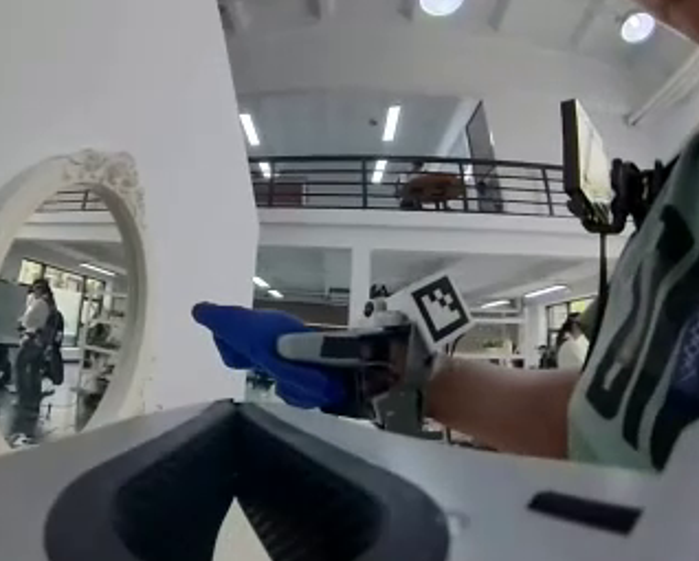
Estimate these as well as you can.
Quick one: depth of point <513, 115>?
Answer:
547.0 cm
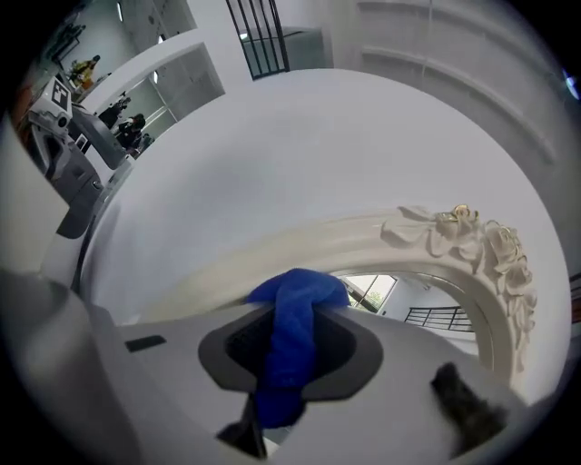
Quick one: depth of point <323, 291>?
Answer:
9.3 cm
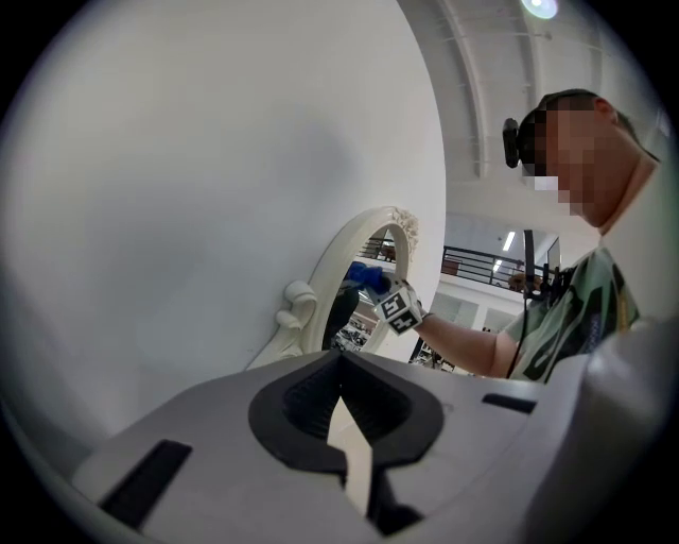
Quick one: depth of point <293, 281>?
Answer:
32.1 cm
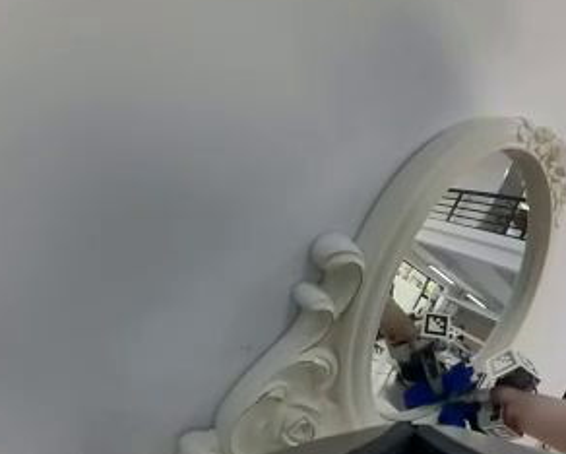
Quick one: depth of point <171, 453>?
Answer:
32.7 cm
